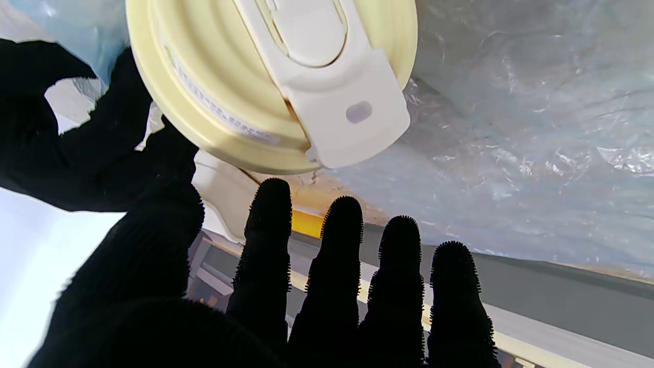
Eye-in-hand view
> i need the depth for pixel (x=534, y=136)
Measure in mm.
171mm.
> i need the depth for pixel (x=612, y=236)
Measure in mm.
255mm.
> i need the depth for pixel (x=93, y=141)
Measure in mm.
142mm.
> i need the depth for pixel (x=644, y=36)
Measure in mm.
102mm.
